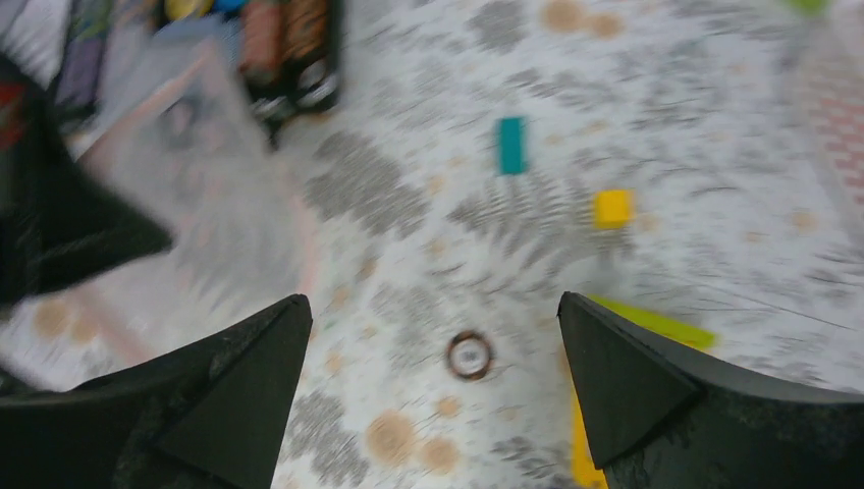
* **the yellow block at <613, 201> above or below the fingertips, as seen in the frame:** above
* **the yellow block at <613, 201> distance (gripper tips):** 24.9 cm
